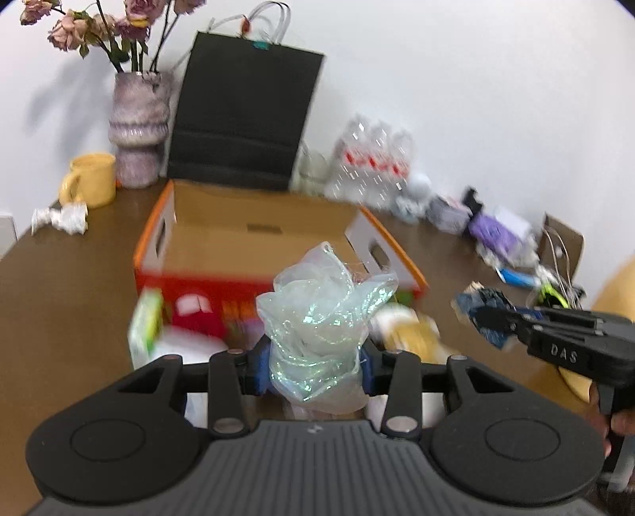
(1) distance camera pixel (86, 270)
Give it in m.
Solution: 0.297 m
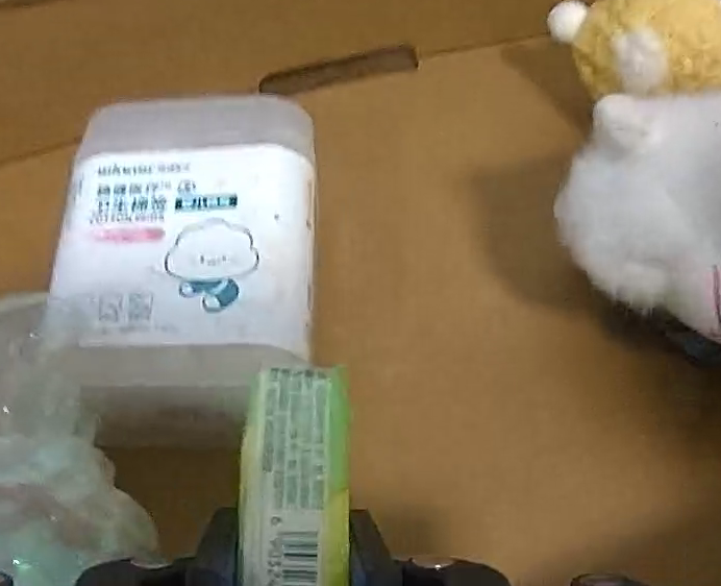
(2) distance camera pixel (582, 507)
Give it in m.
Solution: 0.181 m
